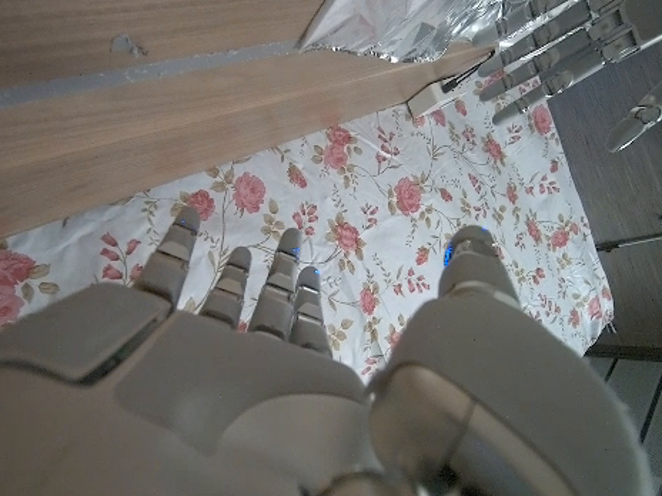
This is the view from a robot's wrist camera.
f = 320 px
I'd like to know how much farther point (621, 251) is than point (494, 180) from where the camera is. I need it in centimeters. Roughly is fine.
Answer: 79
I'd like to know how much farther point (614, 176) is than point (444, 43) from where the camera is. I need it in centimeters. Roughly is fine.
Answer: 113
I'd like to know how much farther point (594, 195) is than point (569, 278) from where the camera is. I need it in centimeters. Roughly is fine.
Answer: 68
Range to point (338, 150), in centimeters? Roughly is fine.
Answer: 67
